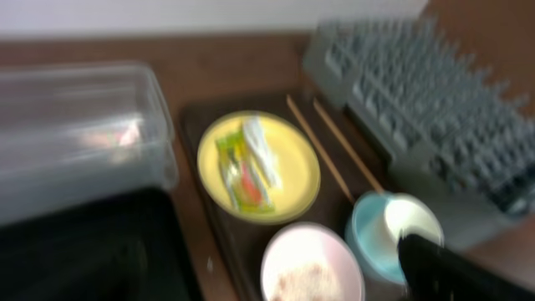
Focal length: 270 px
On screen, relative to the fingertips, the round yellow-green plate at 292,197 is higher.
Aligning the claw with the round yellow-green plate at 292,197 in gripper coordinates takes 3 centimeters to the right and 17 centimeters down.
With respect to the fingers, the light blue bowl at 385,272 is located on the right.
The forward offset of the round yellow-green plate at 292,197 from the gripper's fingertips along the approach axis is 26 centimeters.
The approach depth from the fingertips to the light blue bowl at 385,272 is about 16 centimeters.
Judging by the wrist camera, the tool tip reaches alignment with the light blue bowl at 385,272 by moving down.
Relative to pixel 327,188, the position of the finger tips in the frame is lower.
